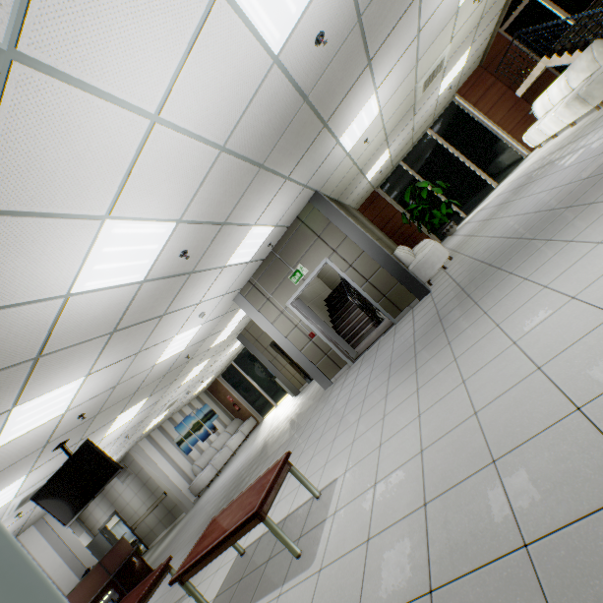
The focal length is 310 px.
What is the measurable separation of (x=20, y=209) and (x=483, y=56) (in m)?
13.1

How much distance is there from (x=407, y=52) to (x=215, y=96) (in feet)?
14.3

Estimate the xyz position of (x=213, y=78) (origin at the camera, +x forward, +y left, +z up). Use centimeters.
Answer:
(267, 75, 190)

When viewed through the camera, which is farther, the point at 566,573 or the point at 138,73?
the point at 138,73

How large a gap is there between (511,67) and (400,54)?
812 cm

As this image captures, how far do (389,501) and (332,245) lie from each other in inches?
218

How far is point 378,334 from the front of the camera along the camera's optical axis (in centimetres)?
777

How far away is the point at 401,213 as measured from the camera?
11503 millimetres

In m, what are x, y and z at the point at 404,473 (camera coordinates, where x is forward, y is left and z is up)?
(2.34, -0.76, -1.27)

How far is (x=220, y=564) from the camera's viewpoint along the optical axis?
165 inches

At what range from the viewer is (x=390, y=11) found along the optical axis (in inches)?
158

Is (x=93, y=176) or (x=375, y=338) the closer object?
(x=93, y=176)

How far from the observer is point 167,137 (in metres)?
2.75

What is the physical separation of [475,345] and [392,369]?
1.71m

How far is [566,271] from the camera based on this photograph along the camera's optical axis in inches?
106

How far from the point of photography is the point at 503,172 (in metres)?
11.1

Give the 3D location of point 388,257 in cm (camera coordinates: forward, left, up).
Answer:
(675, -185, 95)

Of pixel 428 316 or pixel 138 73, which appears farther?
pixel 428 316

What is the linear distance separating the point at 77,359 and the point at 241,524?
3.21 meters

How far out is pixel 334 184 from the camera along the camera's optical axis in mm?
7710

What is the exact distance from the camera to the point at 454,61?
8.01m

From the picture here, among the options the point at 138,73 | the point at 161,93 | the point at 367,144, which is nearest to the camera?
the point at 138,73

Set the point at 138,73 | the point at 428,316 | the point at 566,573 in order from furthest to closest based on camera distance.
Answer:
the point at 428,316, the point at 138,73, the point at 566,573
